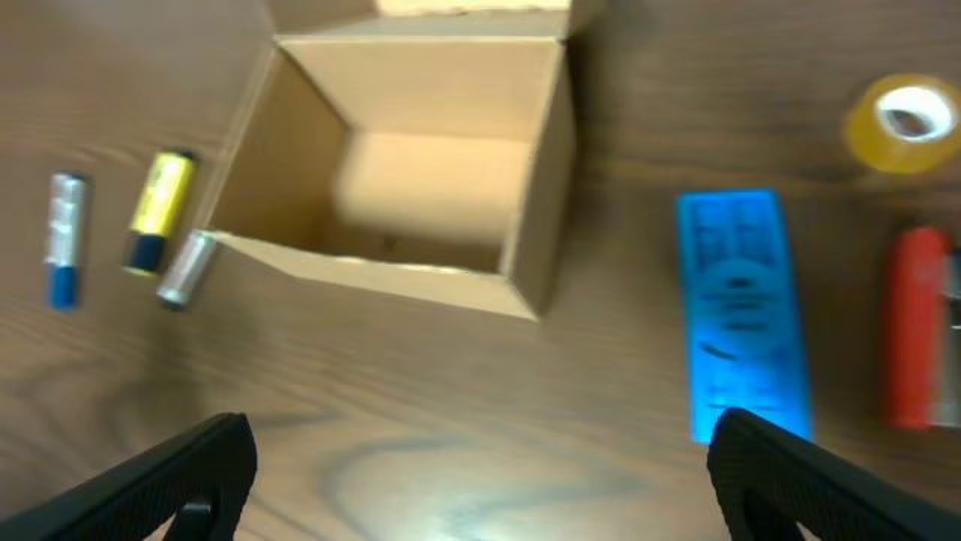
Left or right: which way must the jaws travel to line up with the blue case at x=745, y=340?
right
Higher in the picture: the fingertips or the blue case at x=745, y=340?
the blue case at x=745, y=340
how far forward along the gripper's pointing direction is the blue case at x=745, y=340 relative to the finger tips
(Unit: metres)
0.15 metres
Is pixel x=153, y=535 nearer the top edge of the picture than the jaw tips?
no
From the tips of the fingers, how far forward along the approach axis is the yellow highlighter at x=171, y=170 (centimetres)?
35 centimetres
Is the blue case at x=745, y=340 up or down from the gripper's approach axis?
down
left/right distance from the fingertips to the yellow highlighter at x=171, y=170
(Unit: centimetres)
left by 27 centimetres
